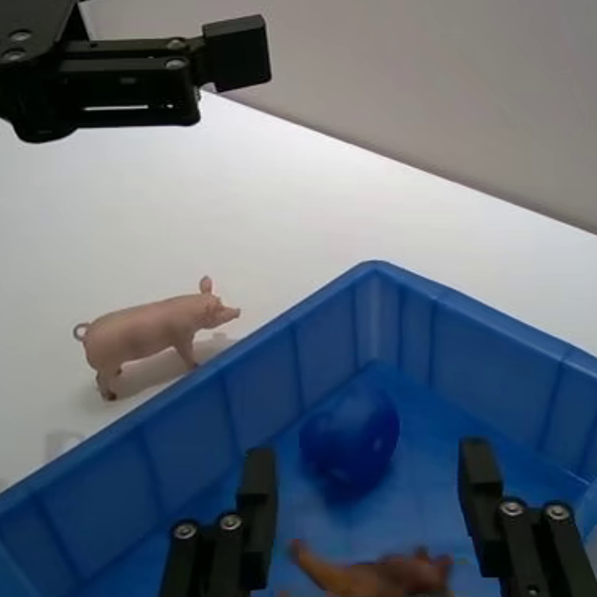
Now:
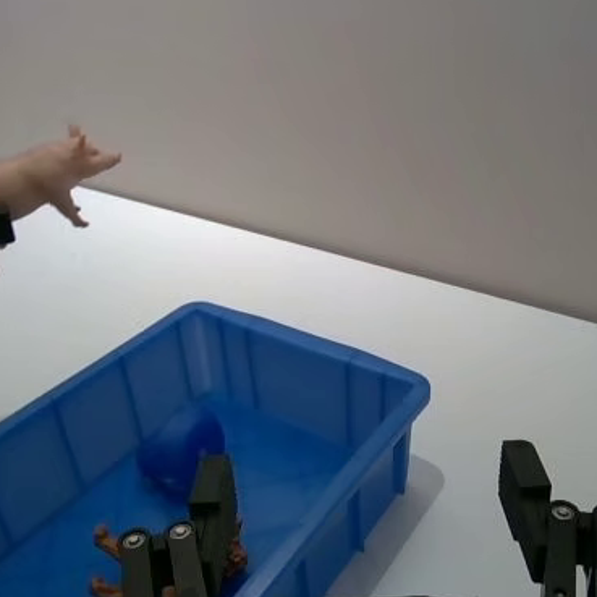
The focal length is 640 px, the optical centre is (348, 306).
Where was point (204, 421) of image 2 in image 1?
[382, 408]
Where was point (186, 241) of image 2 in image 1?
[345, 174]
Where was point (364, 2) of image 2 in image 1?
out of view
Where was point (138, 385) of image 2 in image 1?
[306, 353]
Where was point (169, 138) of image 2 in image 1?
[334, 55]
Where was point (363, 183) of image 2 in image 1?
[561, 125]
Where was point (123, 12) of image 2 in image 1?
out of view
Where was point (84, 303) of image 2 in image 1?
[238, 236]
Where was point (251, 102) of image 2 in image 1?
[437, 19]
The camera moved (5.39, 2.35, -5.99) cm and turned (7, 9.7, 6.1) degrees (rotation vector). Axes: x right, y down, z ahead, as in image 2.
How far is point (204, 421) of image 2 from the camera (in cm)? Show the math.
In image 1: (382, 408)
Lens distortion: small
Corrected for the turn = (382, 408) rotated by (-7, -9.7, -6.1) degrees = (288, 492)
Disparity in x = 288 - 204 = 84 px
Pixels from centre = 288 - 348 = -60 px
Depth = (focal length · move right - pixels from centre · move ahead) / disparity = (640 · 5.39 - (-60) · (-5.99)) / 84 = (3449.6 - 359.4) / 84 = 3090.2 / 84 = 36.8 cm
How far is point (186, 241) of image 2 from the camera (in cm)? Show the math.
In image 1: (345, 174)
Lens distortion: small
Corrected for the turn = (345, 174) rotated by (-7, -9.7, -6.1) degrees = (227, 259)
Disparity in x = 227 - 186 = 41 px
Pixels from centre = 227 - 348 = -121 px
Depth = (focal length · move right - pixels from centre · move ahead) / disparity = (640 · 5.39 - (-121) · (-5.99)) / 41 = (3449.6 - 724.79) / 41 = 2724.81 / 41 = 66.5 cm
